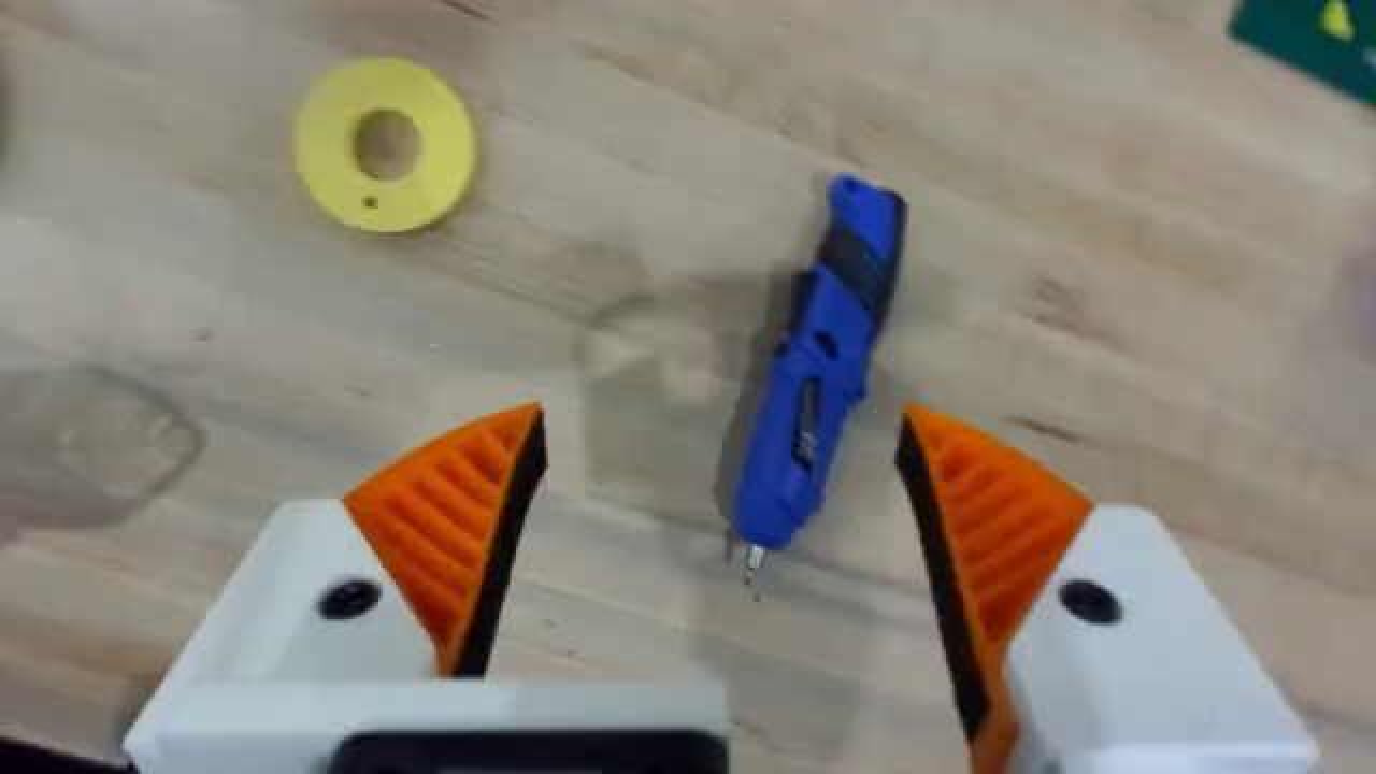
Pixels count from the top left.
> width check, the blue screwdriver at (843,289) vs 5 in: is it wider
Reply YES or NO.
NO.
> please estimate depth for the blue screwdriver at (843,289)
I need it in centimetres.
About 40.6 cm.
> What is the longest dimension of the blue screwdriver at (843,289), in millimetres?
About 196 mm.
